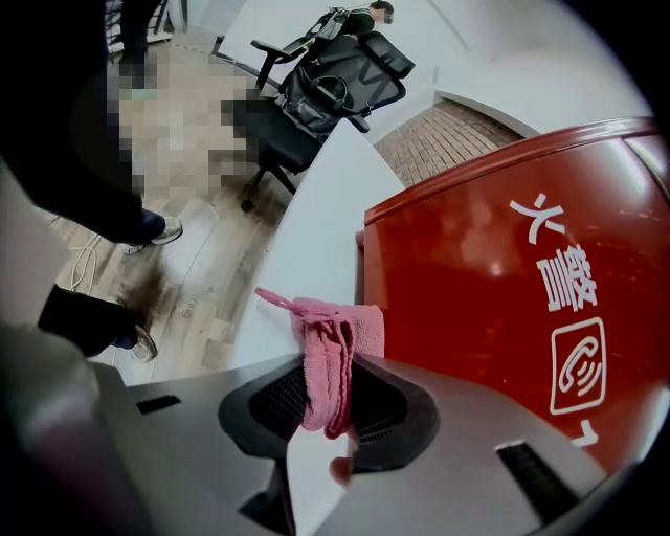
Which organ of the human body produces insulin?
The pancreas

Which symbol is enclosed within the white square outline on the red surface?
A telephone handset with curved lines

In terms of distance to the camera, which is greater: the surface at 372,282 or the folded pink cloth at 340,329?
The surface at 372,282.

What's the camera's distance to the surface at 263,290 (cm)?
About 10.7 centimeters.

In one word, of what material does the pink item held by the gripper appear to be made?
Fabric

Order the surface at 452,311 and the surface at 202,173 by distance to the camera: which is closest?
The surface at 452,311.

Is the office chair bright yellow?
No, it is black.

